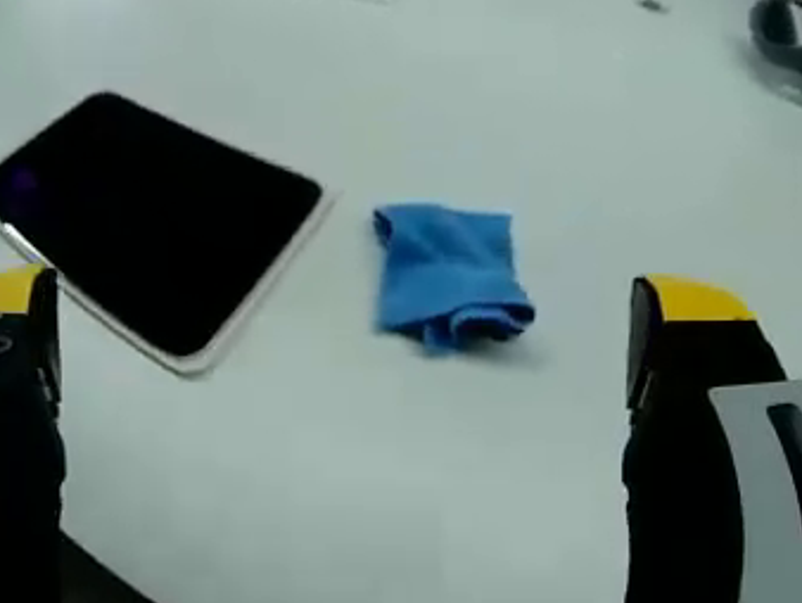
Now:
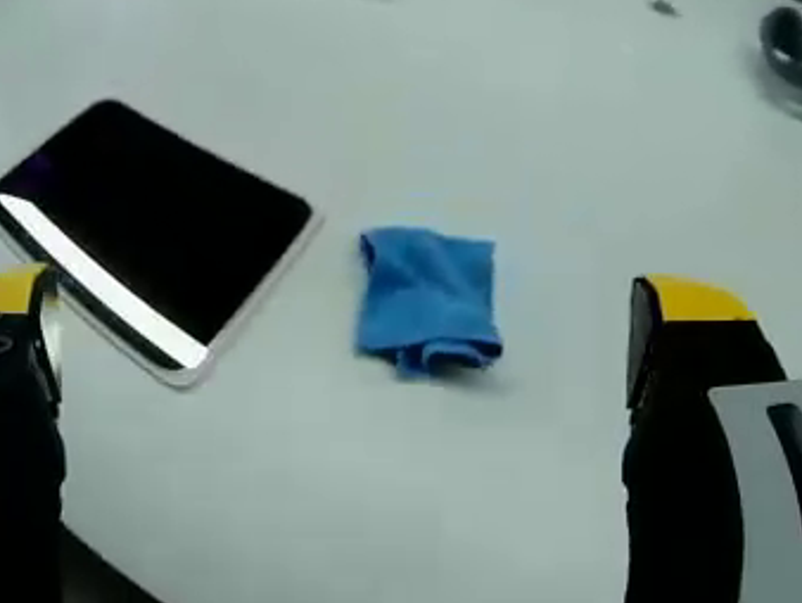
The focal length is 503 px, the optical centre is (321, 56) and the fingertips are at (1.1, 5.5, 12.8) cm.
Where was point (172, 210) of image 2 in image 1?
[174, 195]
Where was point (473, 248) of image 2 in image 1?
[490, 221]
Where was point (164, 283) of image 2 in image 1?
[167, 271]
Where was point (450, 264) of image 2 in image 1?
[471, 236]
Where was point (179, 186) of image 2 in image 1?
[180, 172]
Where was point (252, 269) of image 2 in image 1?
[262, 252]
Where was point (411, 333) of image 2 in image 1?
[437, 304]
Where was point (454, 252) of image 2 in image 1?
[473, 225]
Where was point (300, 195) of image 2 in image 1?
[308, 176]
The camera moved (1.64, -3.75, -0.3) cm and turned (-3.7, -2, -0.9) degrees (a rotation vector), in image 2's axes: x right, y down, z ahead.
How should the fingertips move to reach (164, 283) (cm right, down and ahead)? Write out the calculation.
In image 1: (167, 271)
Lens distortion: too large to triangulate
Estimated depth ≈ 28.5 cm
Right of the camera ≈ -10.0 cm
Down from the camera ≈ 14.5 cm
Offset = (right, down, depth) - fingertips = (-10.0, 14.5, 28.5) - (1.1, 5.5, 12.8) = (-11.1, 9.0, 15.7) cm
Would the fingertips close on that exact spot? no
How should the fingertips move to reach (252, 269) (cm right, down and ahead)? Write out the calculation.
In image 1: (262, 252)
Lens distortion: too large to triangulate
Estimated depth ≈ 29.8 cm
Right of the camera ≈ -4.4 cm
Down from the camera ≈ 13.6 cm
Offset = (right, down, depth) - fingertips = (-4.4, 13.6, 29.8) - (1.1, 5.5, 12.8) = (-5.5, 8.1, 17.0) cm
Would the fingertips close on that exact spot? no
